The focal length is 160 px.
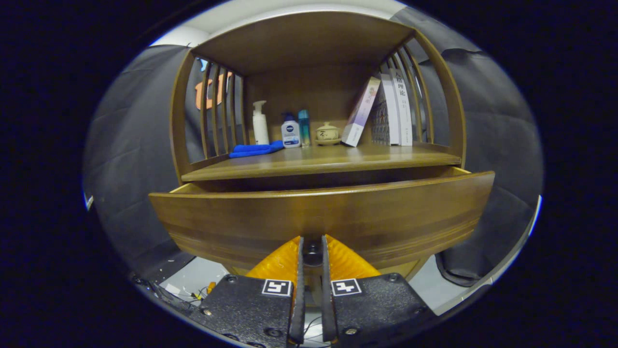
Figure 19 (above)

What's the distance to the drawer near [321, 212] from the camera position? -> Approximately 14.3 cm.
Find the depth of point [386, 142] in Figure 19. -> Approximately 38.9 cm.
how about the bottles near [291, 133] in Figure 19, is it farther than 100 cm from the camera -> No.
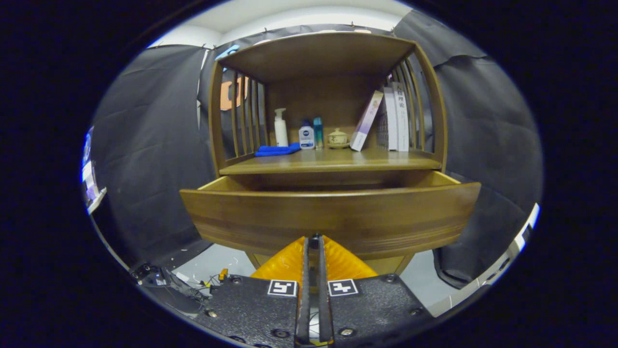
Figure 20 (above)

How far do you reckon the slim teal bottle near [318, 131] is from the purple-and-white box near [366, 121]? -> Approximately 20.9 cm.
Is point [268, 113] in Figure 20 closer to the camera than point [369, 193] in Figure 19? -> No.
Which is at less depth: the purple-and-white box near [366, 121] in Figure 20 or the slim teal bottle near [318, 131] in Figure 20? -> The purple-and-white box.
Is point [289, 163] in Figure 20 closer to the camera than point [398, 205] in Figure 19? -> No.
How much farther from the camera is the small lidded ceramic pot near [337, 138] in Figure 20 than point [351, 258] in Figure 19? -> 44.4 cm.
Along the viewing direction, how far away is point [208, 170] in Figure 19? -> Approximately 24.6 cm.
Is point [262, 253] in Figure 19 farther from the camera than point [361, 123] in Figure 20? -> No.
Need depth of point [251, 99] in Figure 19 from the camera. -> Approximately 48.7 cm.
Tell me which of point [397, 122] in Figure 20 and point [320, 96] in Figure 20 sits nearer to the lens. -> Point [397, 122] in Figure 20.
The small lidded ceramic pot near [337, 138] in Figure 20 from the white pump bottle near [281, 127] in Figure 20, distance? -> Approximately 21.8 cm.
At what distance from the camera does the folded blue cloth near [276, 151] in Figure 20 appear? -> Approximately 51.8 cm.
